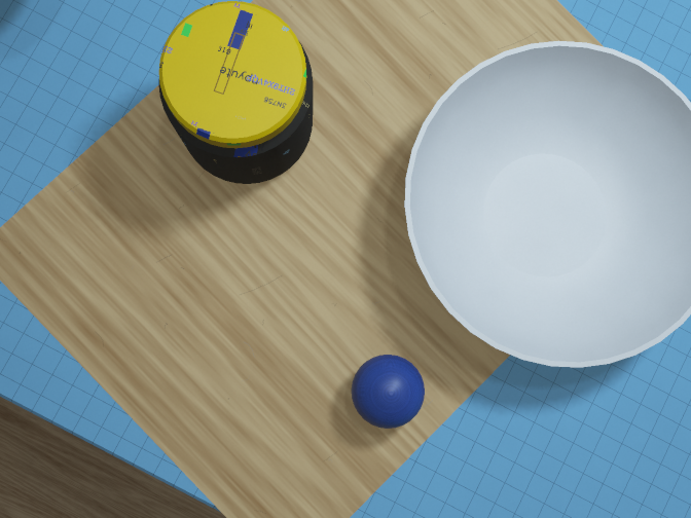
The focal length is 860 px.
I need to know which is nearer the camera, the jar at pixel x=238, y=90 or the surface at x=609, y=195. the jar at pixel x=238, y=90
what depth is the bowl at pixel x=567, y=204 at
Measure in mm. 532 millimetres
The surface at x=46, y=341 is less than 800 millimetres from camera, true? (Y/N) Y
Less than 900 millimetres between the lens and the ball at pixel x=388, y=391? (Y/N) Y
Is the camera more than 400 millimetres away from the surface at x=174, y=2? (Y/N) Y
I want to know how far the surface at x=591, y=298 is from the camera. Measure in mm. 519 millimetres
